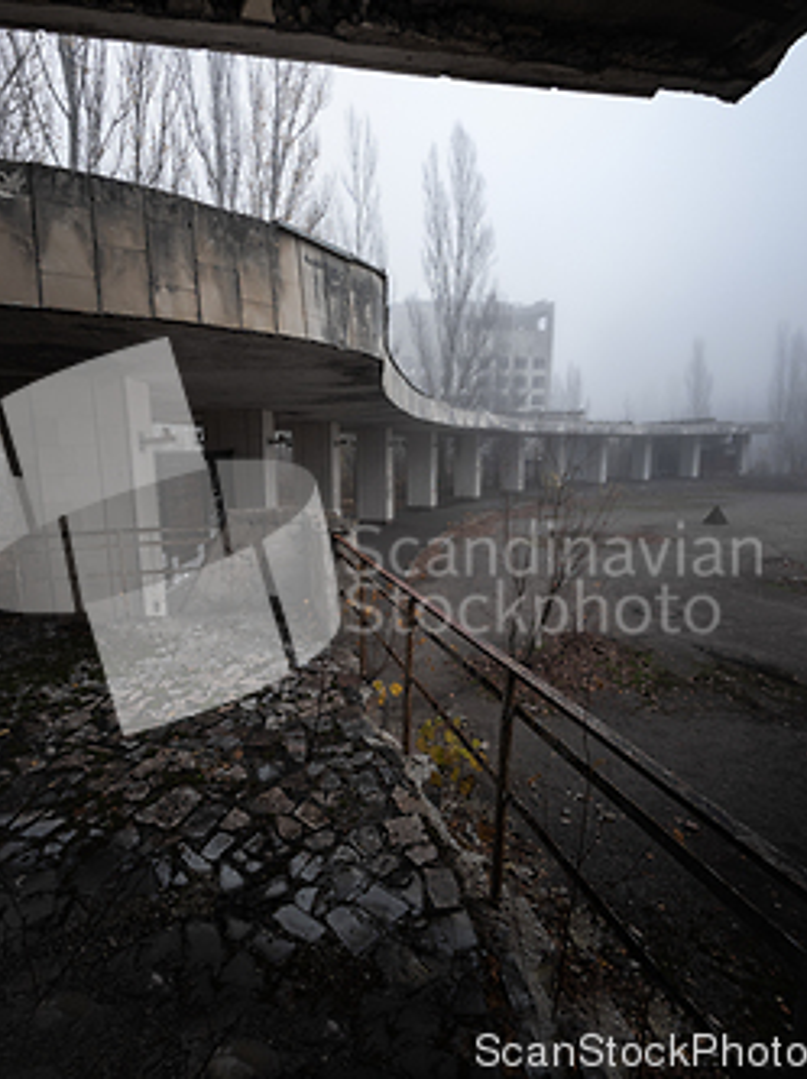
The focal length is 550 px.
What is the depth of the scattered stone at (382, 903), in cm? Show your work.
Edge pixels: (362, 893), (403, 917)
True size ~ 22.1 cm
Size in pixels = sqrt((403 - 362)**2 + (917 - 893)**2) = 48 px
Distance = focal length * true size / size in pixels = 550 * 22.1 / 48 = 253.2 cm
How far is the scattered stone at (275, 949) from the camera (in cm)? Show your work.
Edge pixels: (253, 935), (290, 957)
True size ~ 18.5 cm
Size in pixels = sqrt((290 - 253)**2 + (957 - 935)**2) = 43 px
Distance = focal length * true size / size in pixels = 550 * 18.5 / 43 = 236.6 cm
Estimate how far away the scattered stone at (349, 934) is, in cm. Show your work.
Edge pixels: (335, 907), (369, 949)
True size ~ 23.7 cm
Size in pixels = sqrt((369 - 335)**2 + (949 - 907)**2) = 54 px
Distance = focal length * true size / size in pixels = 550 * 23.7 / 54 = 241.4 cm
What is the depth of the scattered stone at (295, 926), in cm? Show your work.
Edge pixels: (277, 909), (319, 940)
True size ~ 23.3 cm
Size in pixels = sqrt((319 - 277)**2 + (940 - 909)**2) = 52 px
Distance = focal length * true size / size in pixels = 550 * 23.3 / 52 = 246.4 cm
